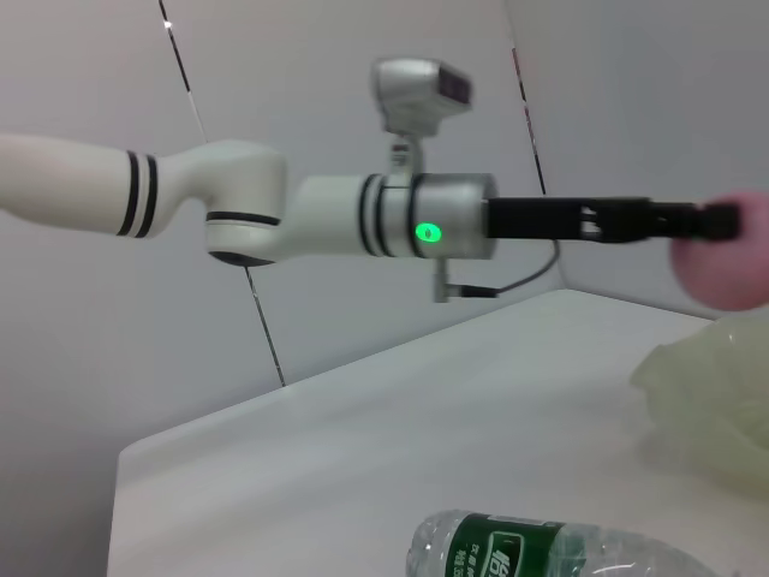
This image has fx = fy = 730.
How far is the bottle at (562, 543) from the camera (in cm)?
36.5
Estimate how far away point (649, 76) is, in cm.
71.4
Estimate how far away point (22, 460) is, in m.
0.83
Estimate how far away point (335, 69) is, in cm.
86.3
